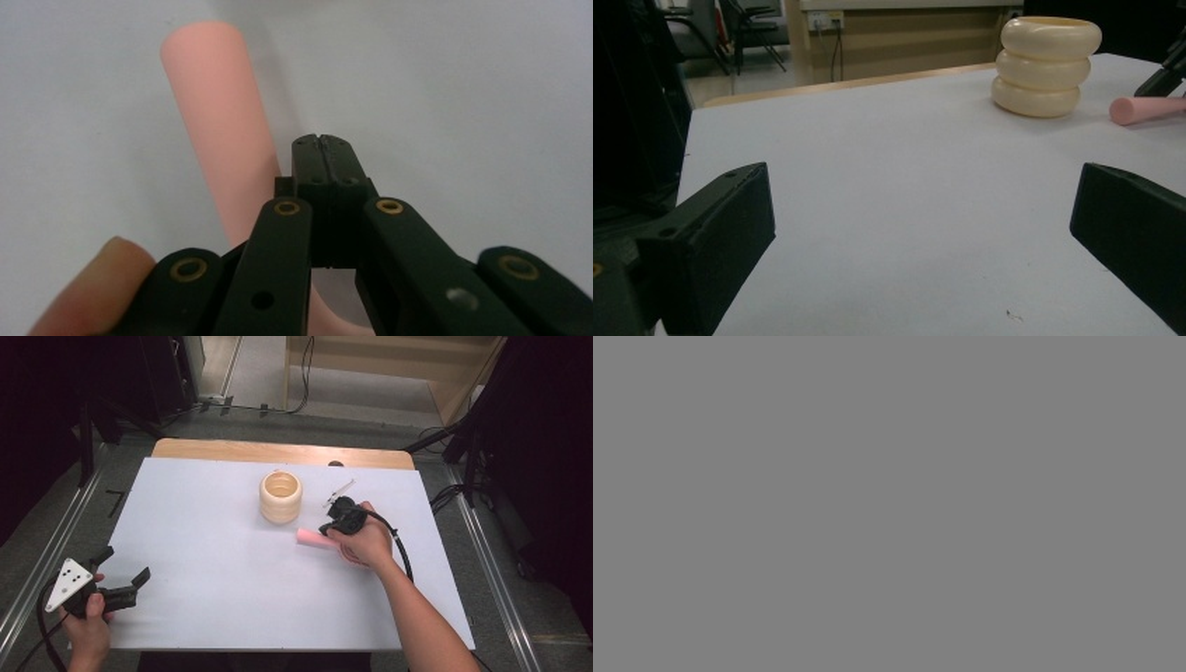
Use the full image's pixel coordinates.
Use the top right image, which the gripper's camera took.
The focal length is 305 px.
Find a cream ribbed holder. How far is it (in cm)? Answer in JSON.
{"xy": [1045, 66], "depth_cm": 32.5}
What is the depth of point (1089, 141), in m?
0.308
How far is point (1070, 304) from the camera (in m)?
0.155
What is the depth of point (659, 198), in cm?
123.9
